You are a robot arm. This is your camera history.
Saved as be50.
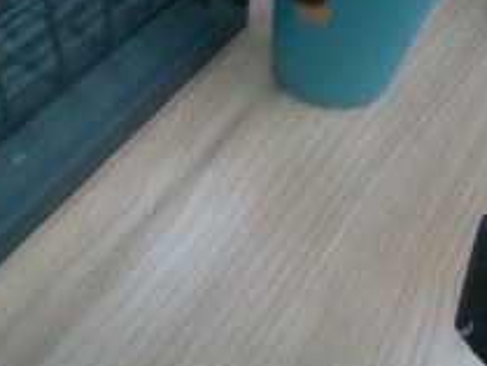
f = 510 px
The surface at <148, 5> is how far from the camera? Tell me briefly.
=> About 25.2 cm from the camera.
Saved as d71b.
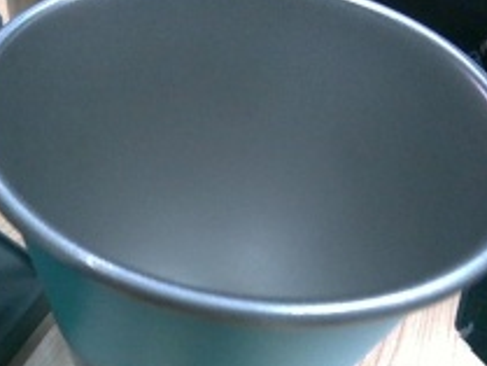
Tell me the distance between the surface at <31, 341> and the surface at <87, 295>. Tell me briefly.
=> About 11.7 cm.
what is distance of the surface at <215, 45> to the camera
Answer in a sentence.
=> The camera is 11.6 cm from the surface at <215, 45>.
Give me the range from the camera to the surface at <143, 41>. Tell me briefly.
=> Depth: 10.9 cm.
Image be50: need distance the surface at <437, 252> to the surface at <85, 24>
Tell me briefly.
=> Close to 17.9 cm.
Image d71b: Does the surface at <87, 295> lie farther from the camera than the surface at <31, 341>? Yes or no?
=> No
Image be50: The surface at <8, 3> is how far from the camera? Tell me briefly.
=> Depth: 22.4 cm.
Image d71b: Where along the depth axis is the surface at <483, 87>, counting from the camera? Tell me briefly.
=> 9.1 cm.
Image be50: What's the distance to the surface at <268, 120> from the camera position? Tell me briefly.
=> About 24.2 cm from the camera.
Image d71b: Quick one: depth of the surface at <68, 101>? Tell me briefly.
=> Maybe 10.1 cm.
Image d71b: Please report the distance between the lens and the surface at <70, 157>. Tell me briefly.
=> Close to 10.7 cm.
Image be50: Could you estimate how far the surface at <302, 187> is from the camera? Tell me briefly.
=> Roughly 21.7 cm.
